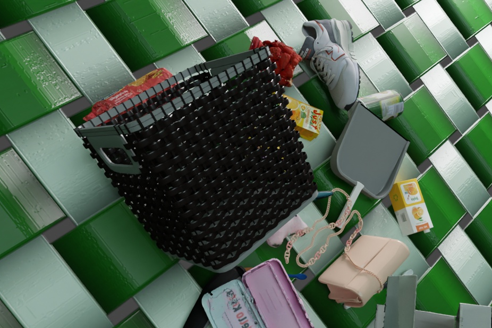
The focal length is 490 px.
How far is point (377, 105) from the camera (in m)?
1.077
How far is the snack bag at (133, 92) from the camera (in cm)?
86.2
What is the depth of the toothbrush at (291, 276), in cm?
91.7
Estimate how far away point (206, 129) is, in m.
0.935
